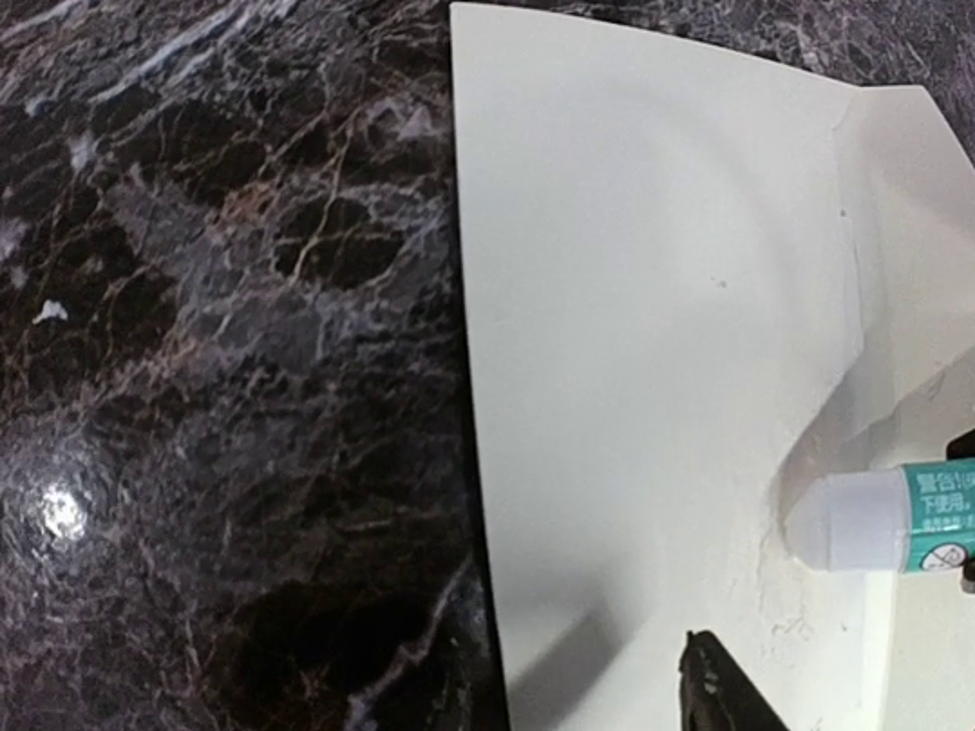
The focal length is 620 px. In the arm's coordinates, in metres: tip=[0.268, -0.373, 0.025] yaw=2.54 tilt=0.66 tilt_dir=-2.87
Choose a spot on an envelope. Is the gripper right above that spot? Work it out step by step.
Envelope: pixel (749, 284)
Where the gripper would land: (552, 641)
Error right in the picture ≈ 0.044 m
Error up in the picture ≈ 0.065 m
Picture right, in the arm's axes = (cos(yaw), sin(yaw)) = (cos(2.54), sin(2.54)) = (-0.824, 0.566)
Picture up, in the arm's axes = (-sin(yaw), cos(yaw)) = (-0.566, -0.824)
Move = error right × picture right + error up × picture up = 0.044 × (-0.824, 0.566) + 0.065 × (-0.566, -0.824) = (-0.073, -0.029) m
Target = tip + move = (0.268, -0.373) + (-0.073, -0.029) = (0.195, -0.402) m
Length of the move = √((-0.073)² + (-0.029)²) = 0.079 m
Lined up (within 0.02 m)? 0.079 ≥ 0.02, so no
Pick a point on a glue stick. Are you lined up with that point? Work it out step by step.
Glue stick: pixel (914, 516)
Where the gripper would land: (552, 641)
Error right in the picture ≈ 0.062 m
Error up in the picture ≈ 0.018 m
Picture right, in the arm's axes = (cos(yaw), sin(yaw)) = (cos(2.54), sin(2.54)) = (-0.824, 0.566)
Picture up, in the arm's axes = (-sin(yaw), cos(yaw)) = (-0.566, -0.824)
Move = error right × picture right + error up × picture up = 0.062 × (-0.824, 0.566) + 0.018 × (-0.566, -0.824) = (-0.061, 0.020) m
Target = tip + move = (0.268, -0.373) + (-0.061, 0.020) = (0.207, -0.353) m
Length of the move = √((-0.061)² + 0.020²) = 0.064 m
Lined up (within 0.02 m)? 0.064 ≥ 0.02, so no
